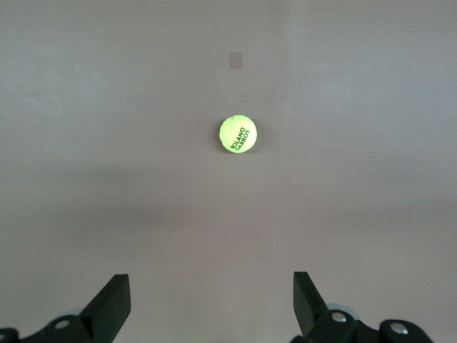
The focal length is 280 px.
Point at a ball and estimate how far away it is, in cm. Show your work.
Location: (238, 134)
Edges: (218, 134), (257, 134)
Apparent size = 257 - 218 = 39 px
True size ~ 7.1 cm
Depth = focal length * true size / apparent size = 280 * 7.1 / 39 = 51.0 cm
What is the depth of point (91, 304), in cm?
11.8
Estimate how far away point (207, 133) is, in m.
0.541
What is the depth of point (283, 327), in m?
0.625
